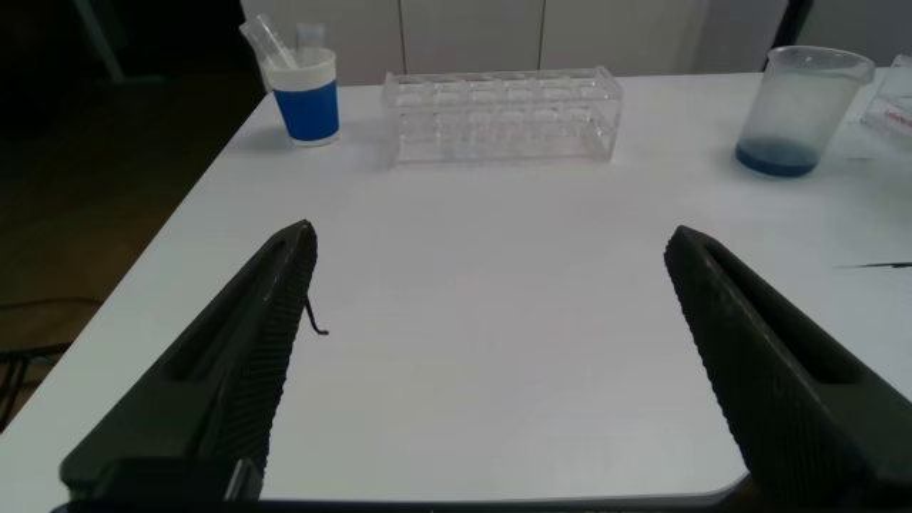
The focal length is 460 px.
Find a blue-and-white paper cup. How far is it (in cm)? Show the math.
Position in the image: (305, 84)
Endpoints: (281, 110), (335, 89)
Span in pixels = √((335 - 281)² + (110 - 89)²) = 58 px
Actual span ≈ 6.5 cm
Distance = focal length × actual span / span in pixels = 460 × 6.5 / 58 = 51.6 cm
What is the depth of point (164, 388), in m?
0.071
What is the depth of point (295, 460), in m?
0.251
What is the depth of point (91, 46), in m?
2.940
